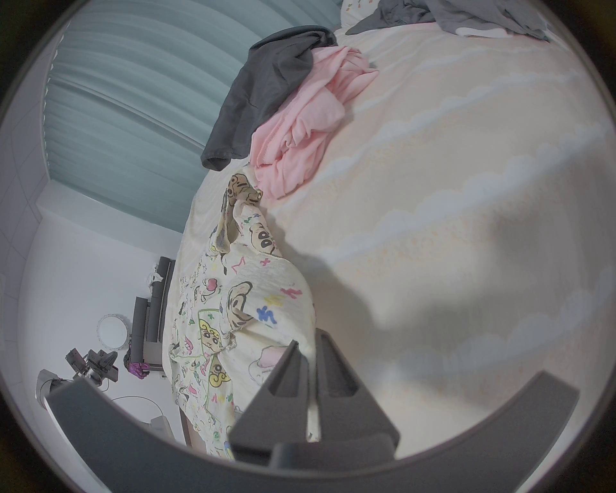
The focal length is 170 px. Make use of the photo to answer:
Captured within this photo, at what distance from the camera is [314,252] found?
0.422ft

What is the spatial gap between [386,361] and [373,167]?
0.418 feet

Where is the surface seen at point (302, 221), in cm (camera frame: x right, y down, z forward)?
(-0.5, -2.3, 14.9)

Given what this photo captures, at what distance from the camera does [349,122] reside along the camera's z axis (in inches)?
5.80

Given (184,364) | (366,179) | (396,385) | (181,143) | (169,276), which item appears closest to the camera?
(396,385)

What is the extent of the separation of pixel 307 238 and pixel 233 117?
0.633 ft

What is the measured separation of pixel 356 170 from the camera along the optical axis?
12.3cm

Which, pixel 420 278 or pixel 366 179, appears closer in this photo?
pixel 420 278

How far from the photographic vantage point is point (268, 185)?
17.8 cm

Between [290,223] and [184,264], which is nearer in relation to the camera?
[290,223]

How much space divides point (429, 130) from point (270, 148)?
14.5 centimetres

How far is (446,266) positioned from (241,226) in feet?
0.58

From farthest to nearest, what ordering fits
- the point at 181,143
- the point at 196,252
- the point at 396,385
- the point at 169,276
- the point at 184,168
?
the point at 169,276 > the point at 184,168 > the point at 181,143 > the point at 196,252 > the point at 396,385

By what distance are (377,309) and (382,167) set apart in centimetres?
9.7

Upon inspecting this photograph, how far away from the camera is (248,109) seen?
168 mm

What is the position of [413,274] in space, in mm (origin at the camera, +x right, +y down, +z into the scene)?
(56, 14, 78)

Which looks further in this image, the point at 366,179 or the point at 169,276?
the point at 169,276

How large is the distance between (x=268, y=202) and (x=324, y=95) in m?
0.14

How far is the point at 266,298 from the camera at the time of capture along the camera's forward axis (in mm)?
89

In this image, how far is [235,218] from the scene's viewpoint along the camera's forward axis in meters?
0.18

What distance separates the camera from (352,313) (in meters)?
0.10

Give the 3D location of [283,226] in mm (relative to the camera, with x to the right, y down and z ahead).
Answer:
(-24, -21, 166)

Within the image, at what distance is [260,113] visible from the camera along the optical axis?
0.467ft
